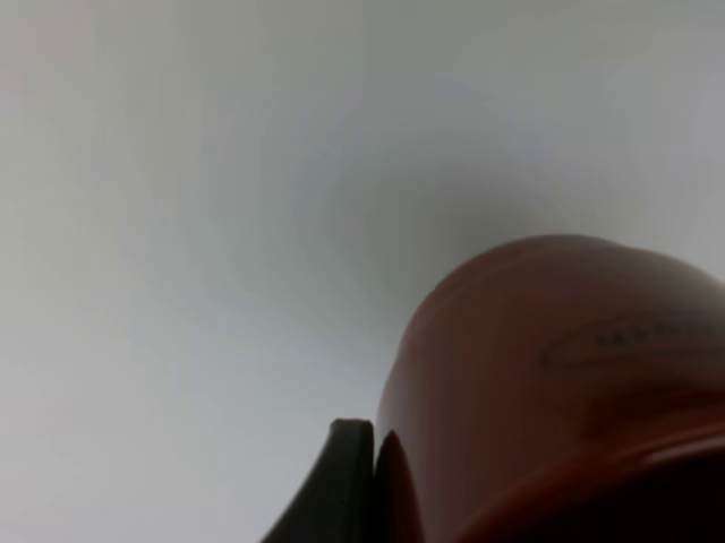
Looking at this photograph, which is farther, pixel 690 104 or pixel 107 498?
pixel 107 498

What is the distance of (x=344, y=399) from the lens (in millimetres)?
208

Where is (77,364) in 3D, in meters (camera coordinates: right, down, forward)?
(-0.086, 0.026, 0.204)

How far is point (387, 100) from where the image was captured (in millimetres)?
183

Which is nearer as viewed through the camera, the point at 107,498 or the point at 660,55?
the point at 660,55

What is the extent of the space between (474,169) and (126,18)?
0.098m

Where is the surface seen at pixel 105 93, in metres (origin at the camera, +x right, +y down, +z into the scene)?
(-0.069, -0.048, 0.183)

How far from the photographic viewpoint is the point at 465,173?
189mm

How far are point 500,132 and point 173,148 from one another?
88 mm

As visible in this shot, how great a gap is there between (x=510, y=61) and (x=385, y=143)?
0.038 meters

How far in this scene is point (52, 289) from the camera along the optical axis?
198mm

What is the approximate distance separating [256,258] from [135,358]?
4.8 centimetres

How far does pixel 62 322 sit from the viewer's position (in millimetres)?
201

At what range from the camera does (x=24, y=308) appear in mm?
199

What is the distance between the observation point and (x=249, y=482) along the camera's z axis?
0.215 metres

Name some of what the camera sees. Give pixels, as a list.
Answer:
- cup [565, 373]

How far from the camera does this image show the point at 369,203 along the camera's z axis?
192mm

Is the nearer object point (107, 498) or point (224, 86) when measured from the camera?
point (224, 86)
